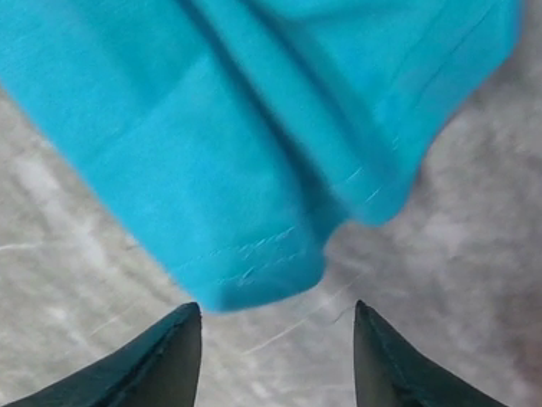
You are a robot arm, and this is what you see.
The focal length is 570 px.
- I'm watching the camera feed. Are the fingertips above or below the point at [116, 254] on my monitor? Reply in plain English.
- In the image, the fingertips are below the point at [116, 254].
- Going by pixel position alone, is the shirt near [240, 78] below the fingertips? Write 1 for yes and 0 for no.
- 0.
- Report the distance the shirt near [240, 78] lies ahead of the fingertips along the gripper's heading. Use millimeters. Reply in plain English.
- To be level with the shirt near [240, 78], the gripper must still advance 39 millimeters.
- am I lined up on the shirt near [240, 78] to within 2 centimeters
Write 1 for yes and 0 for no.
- 0
